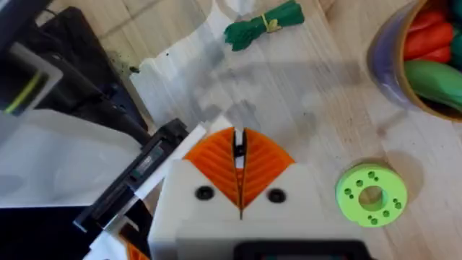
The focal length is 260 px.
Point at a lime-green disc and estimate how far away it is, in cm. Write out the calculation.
Location: (372, 215)
Edges: (342, 210), (402, 180)
Size in pixels = sqrt((402 - 342)^2 + (210 - 180)^2) = 67 px
Actual size: about 8.7 cm
Depth = focal length * actual size / size in pixels = 260 * 8.7 / 67 = 33.8 cm
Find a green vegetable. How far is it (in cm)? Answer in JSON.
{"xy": [434, 78], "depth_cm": 25.9}
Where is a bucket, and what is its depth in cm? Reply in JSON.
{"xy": [385, 61], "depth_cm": 27.7}
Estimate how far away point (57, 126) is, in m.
0.14
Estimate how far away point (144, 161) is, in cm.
18.8
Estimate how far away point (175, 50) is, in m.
0.37
